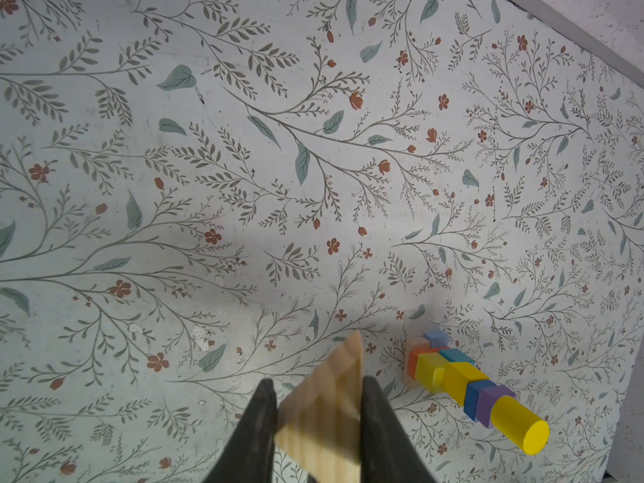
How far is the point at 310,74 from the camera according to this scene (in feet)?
0.902

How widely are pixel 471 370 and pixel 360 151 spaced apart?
0.259m

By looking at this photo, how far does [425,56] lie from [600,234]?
1.419ft

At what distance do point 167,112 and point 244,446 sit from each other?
0.858ft

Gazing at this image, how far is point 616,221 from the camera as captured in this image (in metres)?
0.475

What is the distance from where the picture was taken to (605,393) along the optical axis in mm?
540

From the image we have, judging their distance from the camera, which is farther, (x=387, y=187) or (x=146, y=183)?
(x=387, y=187)

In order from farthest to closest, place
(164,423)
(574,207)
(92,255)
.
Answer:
(574,207), (164,423), (92,255)

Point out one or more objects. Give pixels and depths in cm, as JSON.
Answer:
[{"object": "tan triangular wood block", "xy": [329, 409], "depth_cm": 8.6}]

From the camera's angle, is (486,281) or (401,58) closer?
(401,58)

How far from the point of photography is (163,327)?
0.264 m

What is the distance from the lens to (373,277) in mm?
333

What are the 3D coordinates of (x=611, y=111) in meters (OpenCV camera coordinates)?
(0.459, -0.193, 0.431)

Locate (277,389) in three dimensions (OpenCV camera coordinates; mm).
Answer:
(-51, 158, 313)

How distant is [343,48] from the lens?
0.925 ft

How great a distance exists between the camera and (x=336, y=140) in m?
0.293

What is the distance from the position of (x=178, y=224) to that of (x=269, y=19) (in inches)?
7.96

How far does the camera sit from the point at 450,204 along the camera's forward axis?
355 millimetres
